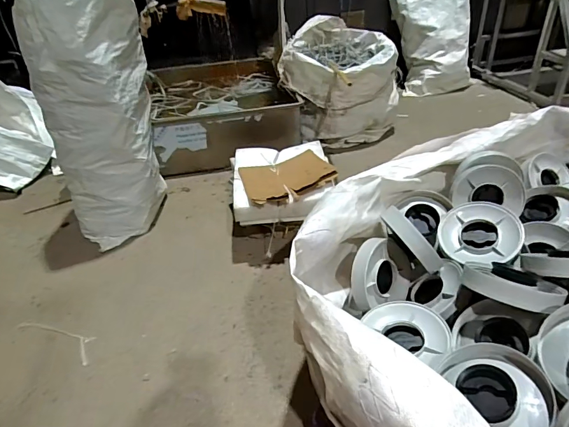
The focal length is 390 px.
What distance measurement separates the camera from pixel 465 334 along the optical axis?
27.65 inches

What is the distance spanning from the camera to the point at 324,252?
2.316ft

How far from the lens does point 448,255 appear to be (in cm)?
80.7

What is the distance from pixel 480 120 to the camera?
2.174 meters

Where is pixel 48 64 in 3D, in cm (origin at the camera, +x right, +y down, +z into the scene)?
(-65.8, -41.5, 109.6)

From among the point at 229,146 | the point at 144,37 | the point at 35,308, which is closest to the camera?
the point at 35,308

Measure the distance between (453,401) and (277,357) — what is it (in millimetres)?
621

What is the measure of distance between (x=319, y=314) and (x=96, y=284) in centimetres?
101.6

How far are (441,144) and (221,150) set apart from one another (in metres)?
1.120

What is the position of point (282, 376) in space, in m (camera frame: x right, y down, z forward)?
(-0.006, 0.402, 0.970)

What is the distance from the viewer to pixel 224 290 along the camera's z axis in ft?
4.024

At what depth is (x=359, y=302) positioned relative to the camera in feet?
2.451

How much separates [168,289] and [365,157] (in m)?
1.232

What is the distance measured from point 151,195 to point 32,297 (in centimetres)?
50.0

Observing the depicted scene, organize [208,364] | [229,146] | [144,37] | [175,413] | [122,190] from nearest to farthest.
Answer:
[175,413] < [208,364] < [122,190] < [229,146] < [144,37]

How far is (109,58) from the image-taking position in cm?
116.2

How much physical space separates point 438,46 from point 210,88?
1.518m

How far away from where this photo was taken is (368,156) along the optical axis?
2043 mm

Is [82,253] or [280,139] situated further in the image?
[280,139]

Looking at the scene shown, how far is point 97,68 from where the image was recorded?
1.135m

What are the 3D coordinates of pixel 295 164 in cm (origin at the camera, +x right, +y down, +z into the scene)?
(4.0, -17.6, 141.8)

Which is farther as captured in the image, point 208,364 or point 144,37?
point 144,37

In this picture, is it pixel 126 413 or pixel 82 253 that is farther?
pixel 82 253
